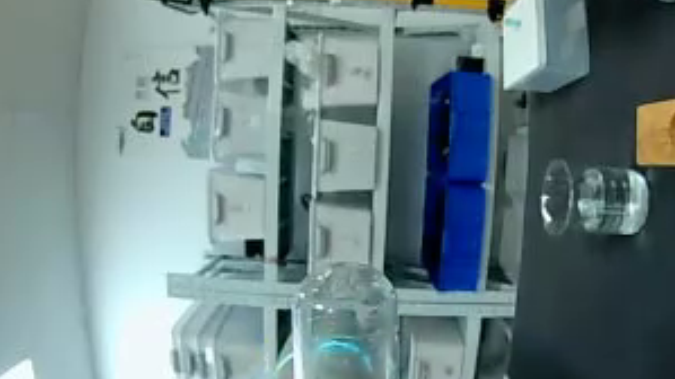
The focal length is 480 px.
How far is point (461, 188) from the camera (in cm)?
175.1
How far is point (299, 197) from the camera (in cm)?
225.8
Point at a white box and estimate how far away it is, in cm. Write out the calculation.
Position in the image: (344, 145)
Opposite edges: (345, 122), (345, 190)
Size in the image = 190 − 122 = 68 px
Real size ≈ 24.9 cm
Depth = focal length × real size / size in the image = 480 × 24.9 / 68 = 175.8 cm
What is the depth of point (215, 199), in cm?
181.5
